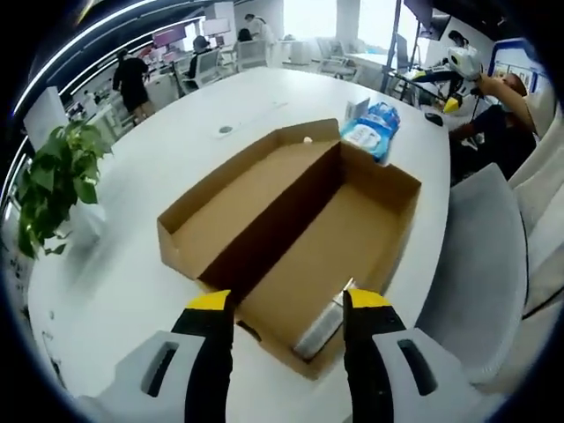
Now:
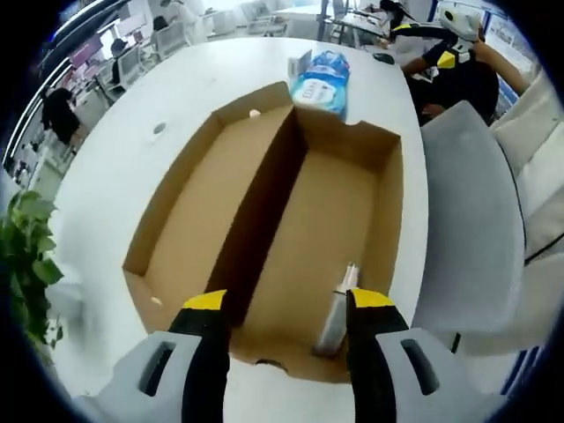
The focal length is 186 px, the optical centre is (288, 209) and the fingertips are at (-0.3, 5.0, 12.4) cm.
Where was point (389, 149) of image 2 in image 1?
[410, 193]
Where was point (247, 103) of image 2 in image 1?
[303, 130]
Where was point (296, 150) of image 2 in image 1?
[332, 180]
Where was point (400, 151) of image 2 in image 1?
[418, 195]
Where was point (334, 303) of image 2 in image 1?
[325, 310]
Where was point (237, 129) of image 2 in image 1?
[290, 149]
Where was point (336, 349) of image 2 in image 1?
[311, 353]
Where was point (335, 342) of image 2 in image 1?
[314, 346]
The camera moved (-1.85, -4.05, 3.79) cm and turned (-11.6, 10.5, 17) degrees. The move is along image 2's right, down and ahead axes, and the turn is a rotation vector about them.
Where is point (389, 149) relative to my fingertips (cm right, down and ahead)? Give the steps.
Same point in image 1: (410, 193)
Lens distortion: too large to triangulate
Depth ~ 22.6 cm
Right of the camera ~ 14.3 cm
Down from the camera ~ -8.6 cm
Offset = (right, down, depth) - fingertips = (14.3, -8.6, 22.6) - (-0.3, 5.0, 12.4) = (14.6, -13.6, 10.2) cm
Would closing now pinch that exact spot? no
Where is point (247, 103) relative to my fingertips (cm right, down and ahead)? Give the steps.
Same point in image 1: (303, 130)
Lens distortion: too large to triangulate
Depth ~ 25.0 cm
Right of the camera ~ -6.5 cm
Down from the camera ~ -16.5 cm
Offset = (right, down, depth) - fingertips = (-6.5, -16.5, 25.0) - (-0.3, 5.0, 12.4) = (-6.2, -21.5, 12.6) cm
Would closing now pinch that exact spot? no
